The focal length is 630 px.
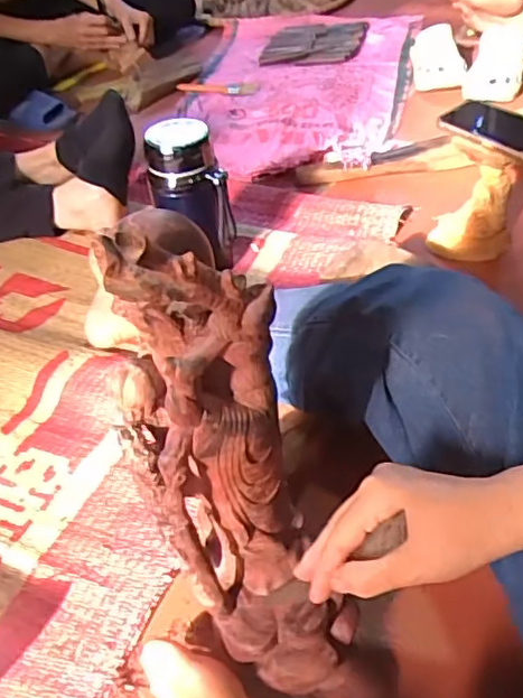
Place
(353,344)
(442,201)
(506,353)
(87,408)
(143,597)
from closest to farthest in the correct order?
1. (506,353)
2. (353,344)
3. (143,597)
4. (87,408)
5. (442,201)

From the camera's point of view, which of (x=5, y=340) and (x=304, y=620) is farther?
(x=5, y=340)

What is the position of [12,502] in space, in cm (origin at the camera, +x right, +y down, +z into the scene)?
(-26.2, 16.1, 67.2)

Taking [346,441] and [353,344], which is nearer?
[353,344]

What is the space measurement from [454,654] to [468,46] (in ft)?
4.337

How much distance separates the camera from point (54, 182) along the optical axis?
1031 millimetres

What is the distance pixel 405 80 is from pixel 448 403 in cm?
104.6

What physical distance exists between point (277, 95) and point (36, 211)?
568 mm

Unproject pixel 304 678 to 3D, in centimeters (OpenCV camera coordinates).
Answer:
(3.1, 23.9, 47.1)

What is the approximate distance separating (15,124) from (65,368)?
0.731 meters

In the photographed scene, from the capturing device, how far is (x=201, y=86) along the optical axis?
133.9 centimetres

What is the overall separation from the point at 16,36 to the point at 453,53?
88.2 centimetres

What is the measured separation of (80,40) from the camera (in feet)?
4.354

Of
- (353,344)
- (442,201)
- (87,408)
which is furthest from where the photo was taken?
(442,201)

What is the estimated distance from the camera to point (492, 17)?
4.139 ft

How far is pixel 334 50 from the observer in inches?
55.77

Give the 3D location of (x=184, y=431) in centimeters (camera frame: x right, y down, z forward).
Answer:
(-4.2, 4.5, 34.8)

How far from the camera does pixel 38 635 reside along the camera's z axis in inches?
22.45

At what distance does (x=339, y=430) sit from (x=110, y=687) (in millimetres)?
294

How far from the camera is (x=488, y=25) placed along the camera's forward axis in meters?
1.265

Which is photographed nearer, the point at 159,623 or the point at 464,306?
the point at 464,306

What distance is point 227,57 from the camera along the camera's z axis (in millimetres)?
1439

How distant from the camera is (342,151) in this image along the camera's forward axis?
103.0cm
